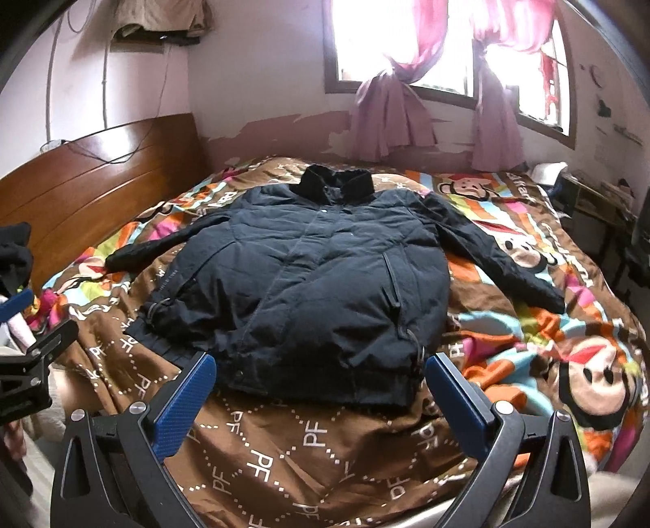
Q: What's the length of the vector from the large dark navy padded jacket @ column 301, row 280 to the point at column 315, row 107? Round it. Not visible? Then just say "none".
A: roughly 127 centimetres
Q: Can you tell how far the point at column 178, row 108 is from the camera? Round it.
A: roughly 108 centimetres
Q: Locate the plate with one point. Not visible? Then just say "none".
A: none
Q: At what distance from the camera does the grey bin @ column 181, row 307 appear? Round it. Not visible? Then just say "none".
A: none
